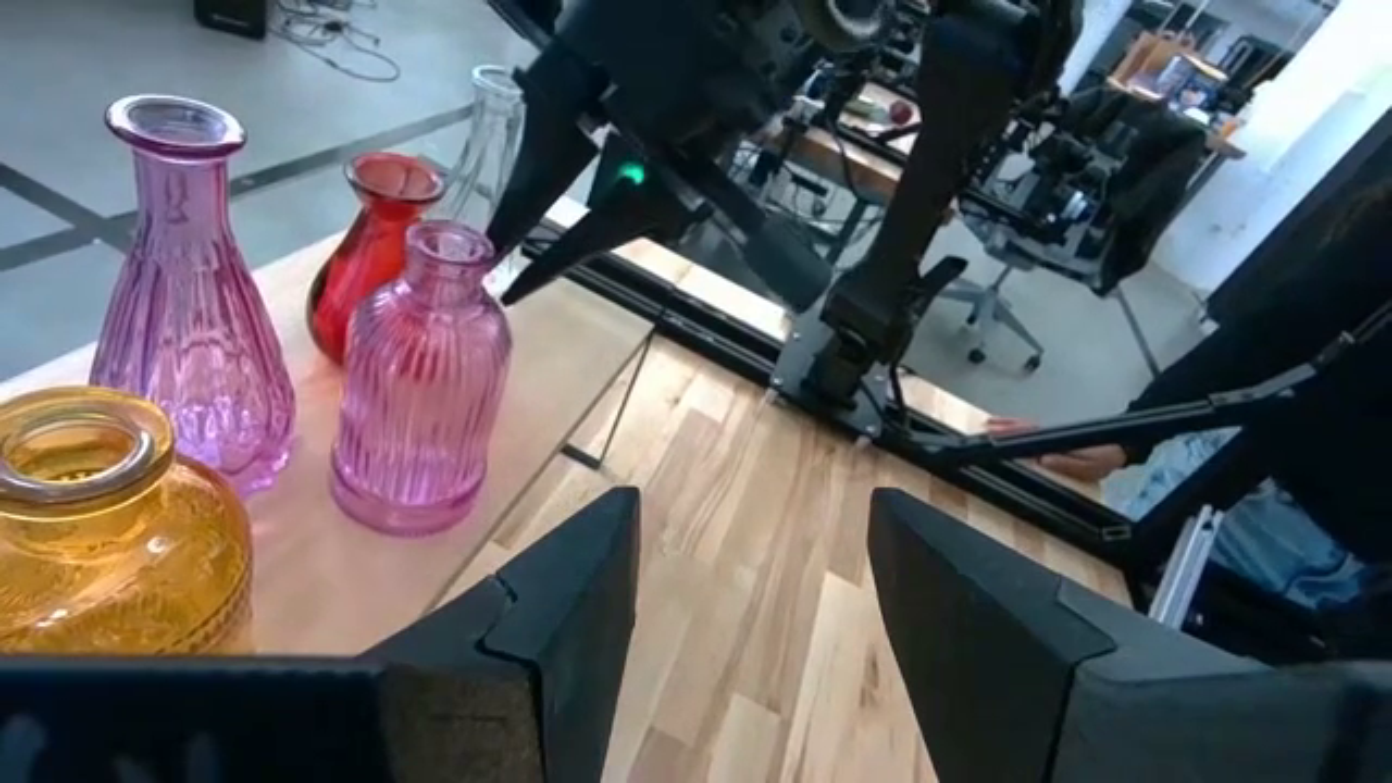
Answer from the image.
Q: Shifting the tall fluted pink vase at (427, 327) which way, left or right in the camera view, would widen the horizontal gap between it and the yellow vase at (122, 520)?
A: right
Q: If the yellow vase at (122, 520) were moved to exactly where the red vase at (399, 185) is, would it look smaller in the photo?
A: yes
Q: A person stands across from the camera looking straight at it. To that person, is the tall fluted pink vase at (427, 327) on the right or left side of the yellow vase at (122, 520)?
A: left
